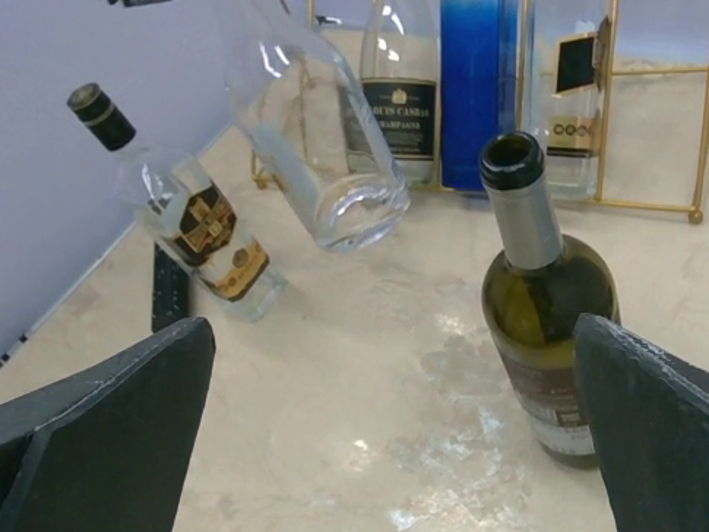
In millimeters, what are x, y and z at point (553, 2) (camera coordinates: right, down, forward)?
(176, -233, 543)

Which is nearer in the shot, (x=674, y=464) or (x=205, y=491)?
(x=674, y=464)

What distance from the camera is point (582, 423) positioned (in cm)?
39.2

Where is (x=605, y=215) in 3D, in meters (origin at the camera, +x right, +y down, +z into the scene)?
(0.239, -0.048, 0.587)

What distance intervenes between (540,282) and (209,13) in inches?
30.69

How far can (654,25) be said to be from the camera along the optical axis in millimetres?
696

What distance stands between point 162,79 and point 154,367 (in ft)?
2.843

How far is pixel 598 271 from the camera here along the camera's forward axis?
12.96 inches

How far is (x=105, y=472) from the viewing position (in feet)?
0.338

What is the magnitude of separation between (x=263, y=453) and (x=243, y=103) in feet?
1.027

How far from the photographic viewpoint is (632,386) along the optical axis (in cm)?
10.4

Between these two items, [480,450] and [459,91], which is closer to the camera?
[480,450]

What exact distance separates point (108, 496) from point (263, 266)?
561 mm

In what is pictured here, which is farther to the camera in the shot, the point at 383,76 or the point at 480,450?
the point at 383,76

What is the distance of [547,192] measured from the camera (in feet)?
0.924

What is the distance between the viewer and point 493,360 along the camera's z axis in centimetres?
54.4

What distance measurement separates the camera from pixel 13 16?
2.445 feet

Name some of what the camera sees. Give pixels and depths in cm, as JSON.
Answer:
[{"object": "black cap", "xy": [104, 119], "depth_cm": 50.7}, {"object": "black label", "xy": [401, 97], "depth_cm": 62.5}]
